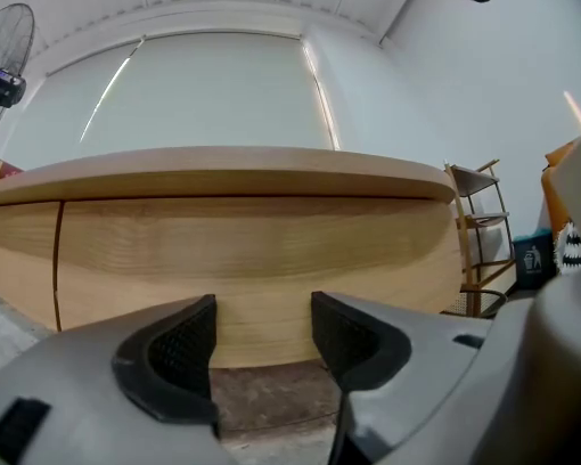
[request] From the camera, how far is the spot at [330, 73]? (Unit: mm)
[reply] 954
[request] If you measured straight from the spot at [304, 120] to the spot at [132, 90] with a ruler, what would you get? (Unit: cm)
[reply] 134.6
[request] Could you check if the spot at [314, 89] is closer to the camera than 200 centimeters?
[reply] yes
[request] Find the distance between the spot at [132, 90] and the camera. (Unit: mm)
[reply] 701
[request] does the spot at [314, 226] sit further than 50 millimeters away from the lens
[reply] yes
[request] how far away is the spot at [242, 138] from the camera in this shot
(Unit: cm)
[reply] 87.8
